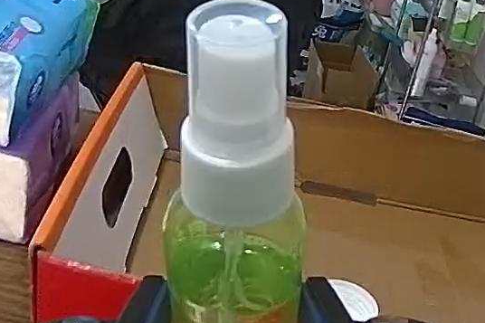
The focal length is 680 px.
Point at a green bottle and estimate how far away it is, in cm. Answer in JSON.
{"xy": [232, 219], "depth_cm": 12.3}
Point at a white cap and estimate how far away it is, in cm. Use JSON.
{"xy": [238, 141], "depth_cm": 11.6}
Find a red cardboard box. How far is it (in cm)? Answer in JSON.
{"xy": [454, 227], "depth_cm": 48.7}
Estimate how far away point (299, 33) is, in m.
1.560
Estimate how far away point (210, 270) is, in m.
0.128
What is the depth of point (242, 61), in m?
0.110
